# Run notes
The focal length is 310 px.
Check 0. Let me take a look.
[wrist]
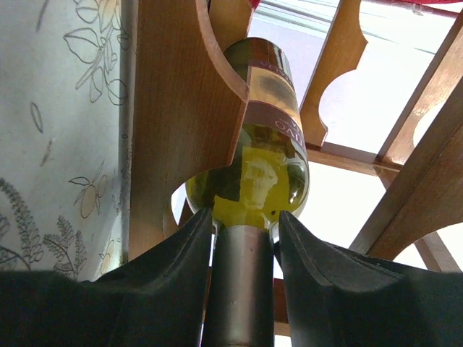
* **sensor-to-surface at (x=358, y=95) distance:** 63cm
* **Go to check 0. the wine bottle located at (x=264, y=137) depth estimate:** 16cm
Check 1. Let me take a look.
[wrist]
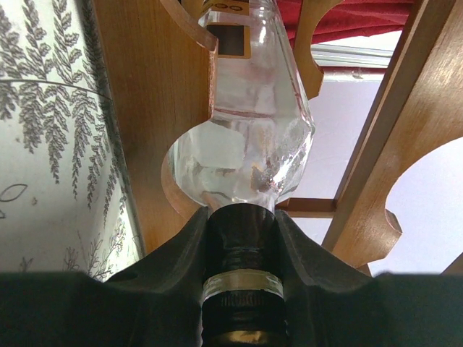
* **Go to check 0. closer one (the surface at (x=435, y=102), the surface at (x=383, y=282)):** the surface at (x=383, y=282)
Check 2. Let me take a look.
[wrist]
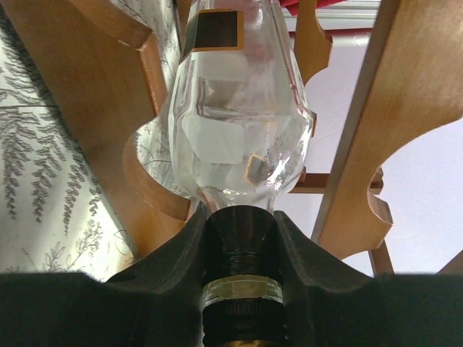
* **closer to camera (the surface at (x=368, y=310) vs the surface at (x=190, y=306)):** the surface at (x=368, y=310)
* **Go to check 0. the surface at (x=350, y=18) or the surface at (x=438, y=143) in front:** the surface at (x=438, y=143)
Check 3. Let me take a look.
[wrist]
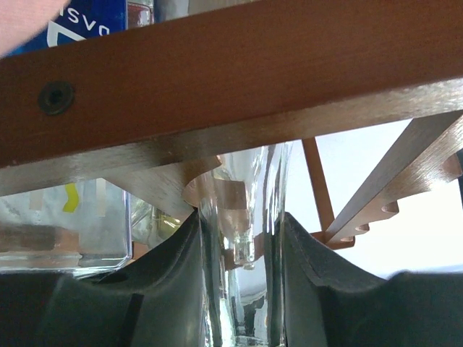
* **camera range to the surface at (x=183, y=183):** 14cm
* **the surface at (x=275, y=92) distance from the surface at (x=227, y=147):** 2cm
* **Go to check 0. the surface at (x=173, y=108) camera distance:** 11cm
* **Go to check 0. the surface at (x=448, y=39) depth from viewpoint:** 29cm
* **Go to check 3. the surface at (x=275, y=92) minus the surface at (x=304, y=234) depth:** -3cm
